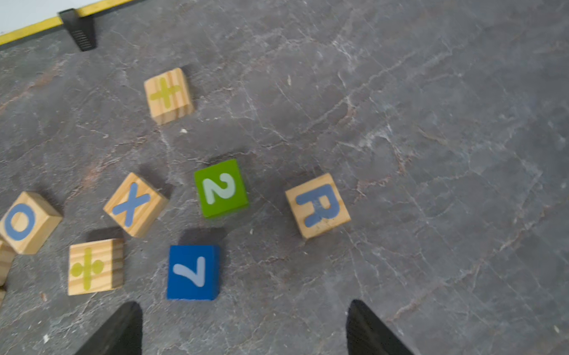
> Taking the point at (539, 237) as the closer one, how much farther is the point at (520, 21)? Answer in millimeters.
30
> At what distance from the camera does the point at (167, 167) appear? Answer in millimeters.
196
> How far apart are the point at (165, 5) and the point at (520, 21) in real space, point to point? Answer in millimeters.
269
